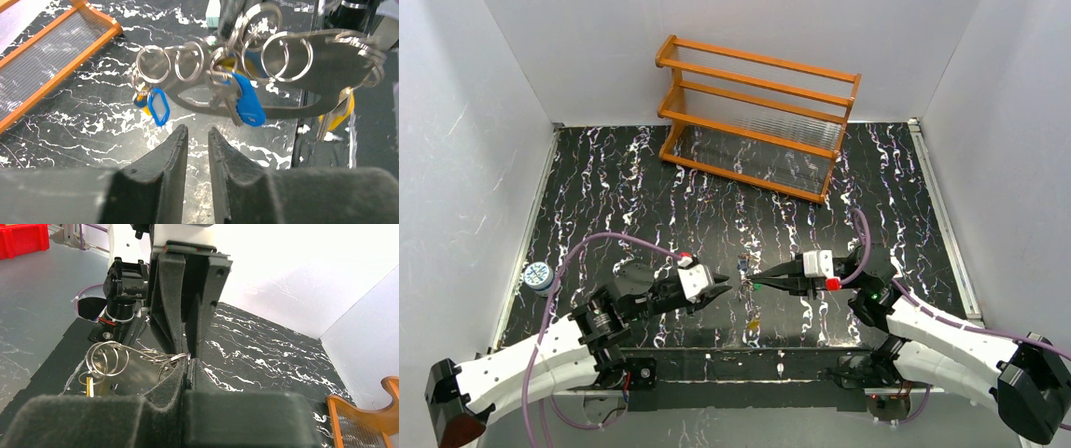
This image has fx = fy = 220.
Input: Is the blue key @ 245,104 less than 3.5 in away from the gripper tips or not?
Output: Yes
